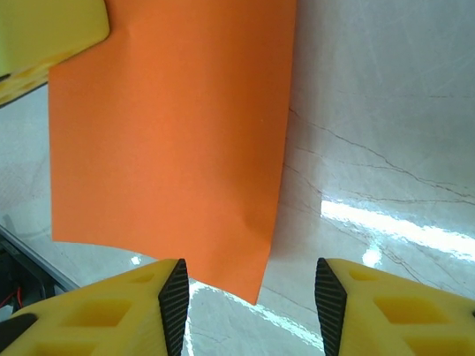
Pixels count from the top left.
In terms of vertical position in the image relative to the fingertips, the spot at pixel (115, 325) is further down.
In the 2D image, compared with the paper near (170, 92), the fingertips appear lower.
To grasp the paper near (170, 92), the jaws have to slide left.
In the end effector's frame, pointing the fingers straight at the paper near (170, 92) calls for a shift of 29 mm left and 34 mm up.
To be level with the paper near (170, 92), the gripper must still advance 54 mm.
